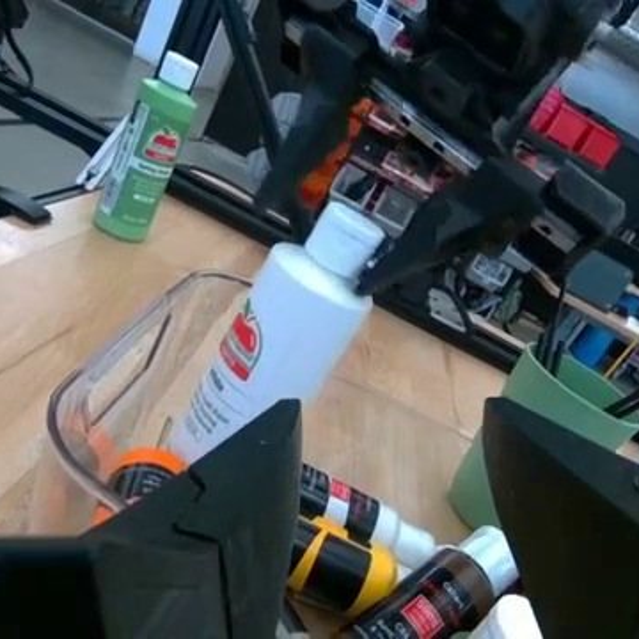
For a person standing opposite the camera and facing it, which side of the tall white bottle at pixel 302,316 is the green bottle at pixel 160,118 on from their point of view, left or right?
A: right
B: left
A: right
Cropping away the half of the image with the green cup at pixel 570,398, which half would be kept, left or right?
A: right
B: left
B: left
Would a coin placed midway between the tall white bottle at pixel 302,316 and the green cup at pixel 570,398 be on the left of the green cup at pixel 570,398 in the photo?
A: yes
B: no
A: yes
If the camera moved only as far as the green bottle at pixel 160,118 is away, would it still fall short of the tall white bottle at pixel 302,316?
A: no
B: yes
A: no
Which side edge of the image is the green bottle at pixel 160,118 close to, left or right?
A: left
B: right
A: left
